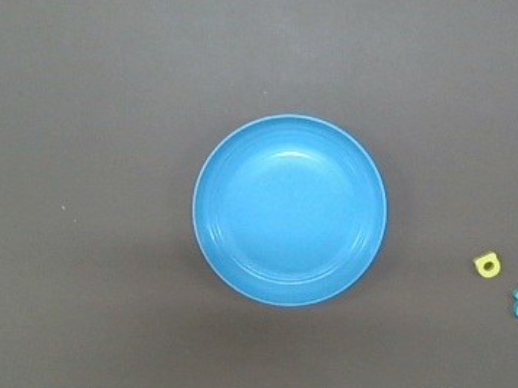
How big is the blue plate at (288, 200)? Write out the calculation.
Actual span ~ 19.7 cm
Edges: (193, 210), (385, 210)
Apparent span = 385 - 193 = 192 px
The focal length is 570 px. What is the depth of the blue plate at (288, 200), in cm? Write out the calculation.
Distance from the camera = focal length * actual span / apparent span = 570 * 19.7 / 192 = 58.5 cm
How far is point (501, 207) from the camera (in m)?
0.605
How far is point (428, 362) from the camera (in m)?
0.625
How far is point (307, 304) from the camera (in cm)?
58.7
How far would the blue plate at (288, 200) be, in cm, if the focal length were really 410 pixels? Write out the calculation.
Distance from the camera = focal length * actual span / apparent span = 410 * 19.7 / 192 = 42.1 cm
